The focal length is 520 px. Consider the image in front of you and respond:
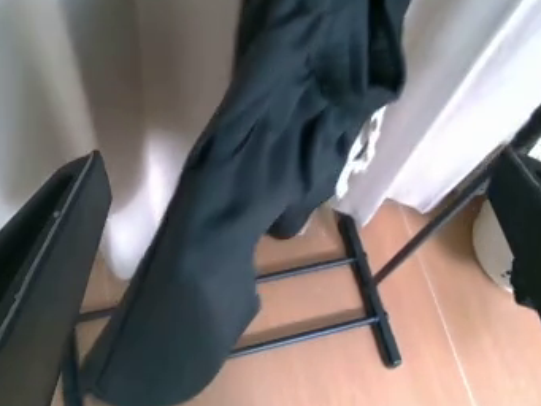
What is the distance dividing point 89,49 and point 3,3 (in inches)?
4.13

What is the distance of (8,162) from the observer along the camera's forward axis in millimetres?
833

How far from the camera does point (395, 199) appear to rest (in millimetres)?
1476

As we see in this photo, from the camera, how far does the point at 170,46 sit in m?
0.712

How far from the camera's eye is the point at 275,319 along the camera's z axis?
4.304ft

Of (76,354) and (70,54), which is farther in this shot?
(76,354)

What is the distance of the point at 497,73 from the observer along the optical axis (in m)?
0.990

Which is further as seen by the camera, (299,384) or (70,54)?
(299,384)

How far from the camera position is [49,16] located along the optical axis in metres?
0.568

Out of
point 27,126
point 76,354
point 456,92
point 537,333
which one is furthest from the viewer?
point 537,333

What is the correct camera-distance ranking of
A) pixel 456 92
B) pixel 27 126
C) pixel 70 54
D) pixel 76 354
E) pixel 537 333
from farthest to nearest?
pixel 537 333
pixel 76 354
pixel 456 92
pixel 27 126
pixel 70 54

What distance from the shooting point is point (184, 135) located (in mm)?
886

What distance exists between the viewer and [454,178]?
1.298 m

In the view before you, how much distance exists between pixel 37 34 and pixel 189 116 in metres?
0.273

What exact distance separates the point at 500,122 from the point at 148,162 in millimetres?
729

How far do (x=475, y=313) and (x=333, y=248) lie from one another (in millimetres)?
412

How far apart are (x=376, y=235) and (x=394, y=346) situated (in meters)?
0.312

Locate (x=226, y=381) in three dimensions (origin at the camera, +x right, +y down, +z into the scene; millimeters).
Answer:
(-104, 420, 1228)

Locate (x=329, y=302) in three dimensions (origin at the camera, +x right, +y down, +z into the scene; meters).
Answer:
(0.152, 0.257, 1.353)

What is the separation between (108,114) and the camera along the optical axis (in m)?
0.766

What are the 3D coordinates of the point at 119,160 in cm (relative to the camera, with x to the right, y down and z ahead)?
(-25.5, -7.1, 87.3)

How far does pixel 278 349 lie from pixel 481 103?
2.412 feet

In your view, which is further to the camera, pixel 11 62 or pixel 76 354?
pixel 76 354
